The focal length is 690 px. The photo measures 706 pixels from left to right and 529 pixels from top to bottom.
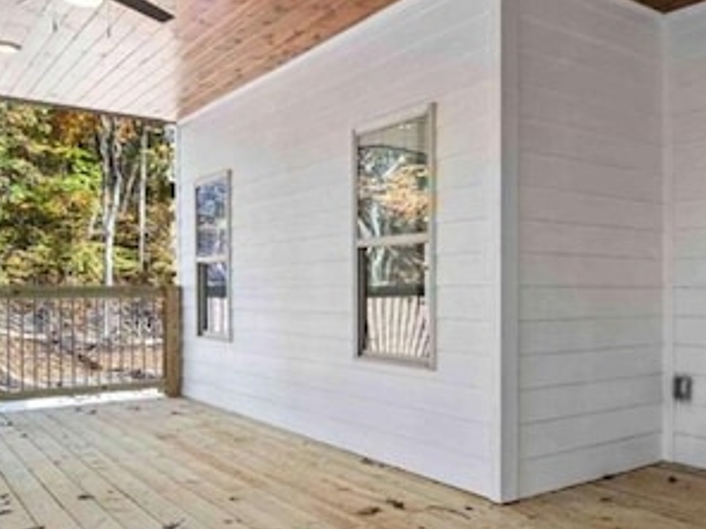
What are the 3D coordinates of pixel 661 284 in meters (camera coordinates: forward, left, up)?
(4.01, -1.91, -0.12)

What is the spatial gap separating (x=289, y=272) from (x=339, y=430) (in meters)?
1.39

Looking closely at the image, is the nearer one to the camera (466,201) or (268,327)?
(466,201)

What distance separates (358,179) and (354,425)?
164 cm

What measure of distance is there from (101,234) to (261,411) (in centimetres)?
850

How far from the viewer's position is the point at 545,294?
3.55 meters

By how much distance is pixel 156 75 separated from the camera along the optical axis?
6.16 m

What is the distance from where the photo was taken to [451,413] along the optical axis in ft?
12.3

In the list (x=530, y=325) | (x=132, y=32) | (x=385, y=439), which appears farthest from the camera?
(x=132, y=32)

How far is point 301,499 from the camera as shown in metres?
3.65

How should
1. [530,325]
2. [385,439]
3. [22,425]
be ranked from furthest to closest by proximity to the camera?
[22,425], [385,439], [530,325]

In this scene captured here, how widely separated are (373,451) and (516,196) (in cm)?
194

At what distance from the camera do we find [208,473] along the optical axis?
4.29 meters

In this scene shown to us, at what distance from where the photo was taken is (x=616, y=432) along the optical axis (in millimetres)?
3768

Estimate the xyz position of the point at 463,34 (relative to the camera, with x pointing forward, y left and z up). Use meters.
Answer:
(3.75, -0.62, 1.23)

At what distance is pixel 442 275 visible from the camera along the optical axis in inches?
153

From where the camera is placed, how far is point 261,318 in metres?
6.04

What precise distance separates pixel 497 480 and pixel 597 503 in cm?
52

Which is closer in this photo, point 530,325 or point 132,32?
point 530,325

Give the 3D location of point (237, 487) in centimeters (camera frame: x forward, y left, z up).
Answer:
(395, 61, -125)

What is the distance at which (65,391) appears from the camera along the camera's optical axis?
7161 millimetres

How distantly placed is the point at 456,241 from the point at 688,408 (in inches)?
69.2
